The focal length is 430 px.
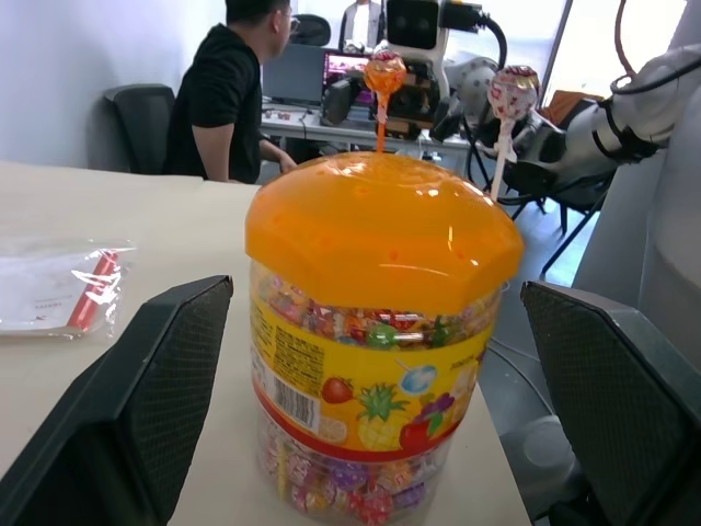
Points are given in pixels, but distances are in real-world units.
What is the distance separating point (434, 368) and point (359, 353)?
3.2 cm

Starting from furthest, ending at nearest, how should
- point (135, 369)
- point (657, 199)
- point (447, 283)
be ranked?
point (657, 199) > point (447, 283) > point (135, 369)

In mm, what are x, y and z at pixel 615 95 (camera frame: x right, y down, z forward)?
(264, -166, 416)

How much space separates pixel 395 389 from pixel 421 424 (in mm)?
27

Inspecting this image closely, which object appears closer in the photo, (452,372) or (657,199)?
(452,372)

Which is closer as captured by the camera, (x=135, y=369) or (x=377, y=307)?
(x=135, y=369)

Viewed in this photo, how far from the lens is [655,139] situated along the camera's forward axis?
391 millimetres

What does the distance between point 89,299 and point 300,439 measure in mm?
291

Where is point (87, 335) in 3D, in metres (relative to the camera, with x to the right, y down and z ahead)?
(-0.220, 0.061, 0.360)

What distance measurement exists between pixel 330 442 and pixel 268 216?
0.108m

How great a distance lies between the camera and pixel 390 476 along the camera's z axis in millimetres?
211

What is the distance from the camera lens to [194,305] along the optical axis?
0.078m

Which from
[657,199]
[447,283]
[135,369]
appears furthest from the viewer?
[657,199]

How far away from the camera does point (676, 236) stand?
338 millimetres

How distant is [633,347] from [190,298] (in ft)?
0.243

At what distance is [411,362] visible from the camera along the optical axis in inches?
6.70

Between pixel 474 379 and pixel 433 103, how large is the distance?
0.275 meters

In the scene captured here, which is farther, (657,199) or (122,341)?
(657,199)

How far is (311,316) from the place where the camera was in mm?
171

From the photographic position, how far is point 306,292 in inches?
6.57

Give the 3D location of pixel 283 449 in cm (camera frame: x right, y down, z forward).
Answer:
(-3.4, 9.8, 22.3)

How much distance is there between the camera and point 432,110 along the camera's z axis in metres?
0.391

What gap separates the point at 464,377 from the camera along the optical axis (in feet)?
0.620
